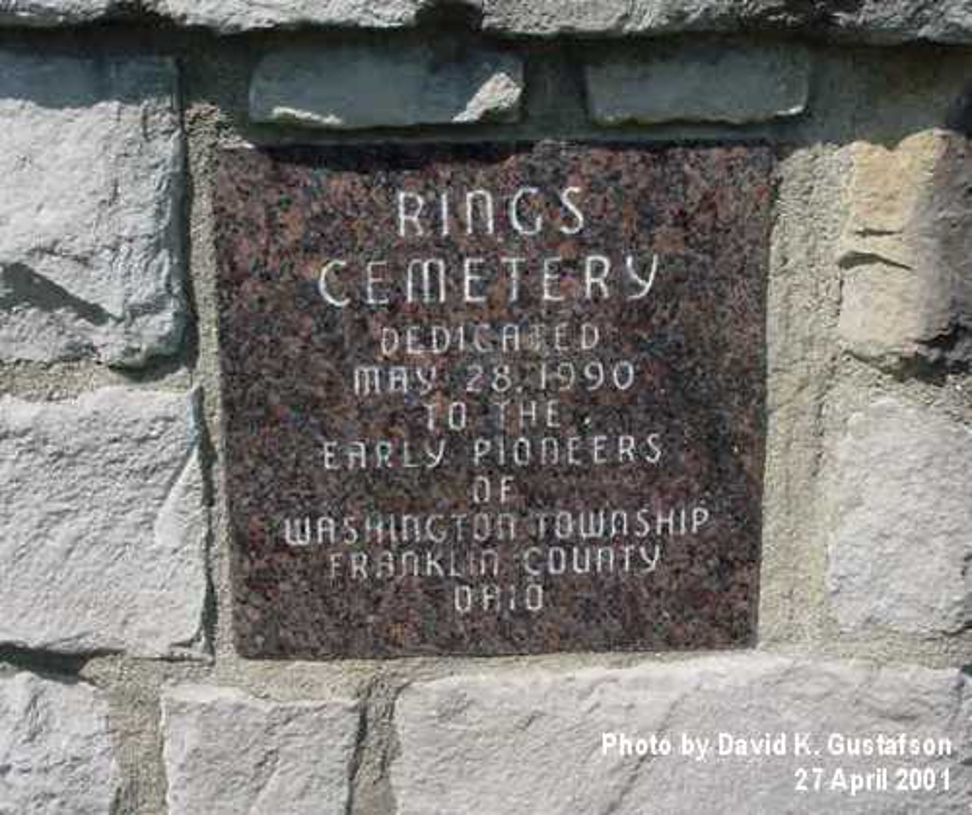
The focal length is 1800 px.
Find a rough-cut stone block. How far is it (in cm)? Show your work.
Position in the image: (385, 86)
Edge pixels: (251, 88), (521, 86)
Size in the image = sqrt((521 - 251)^2 + (88 - 86)^2) = 270 px
Physical size: about 20.0 cm
Depth = focal length * physical size / size in the image = 1800 * 20.0 / 270 = 133.3 cm
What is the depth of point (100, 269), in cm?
134.6
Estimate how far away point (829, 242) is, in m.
1.387
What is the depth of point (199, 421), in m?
1.390
